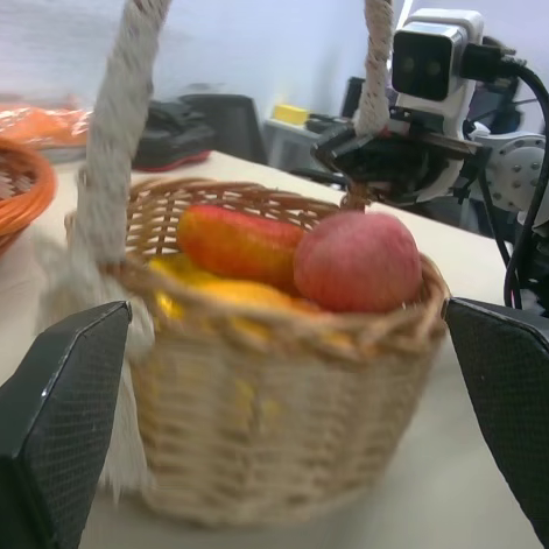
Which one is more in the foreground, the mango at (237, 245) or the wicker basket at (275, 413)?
the wicker basket
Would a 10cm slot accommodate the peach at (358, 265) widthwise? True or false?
true
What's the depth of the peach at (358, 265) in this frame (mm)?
221mm
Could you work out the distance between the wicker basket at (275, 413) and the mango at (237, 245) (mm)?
134mm
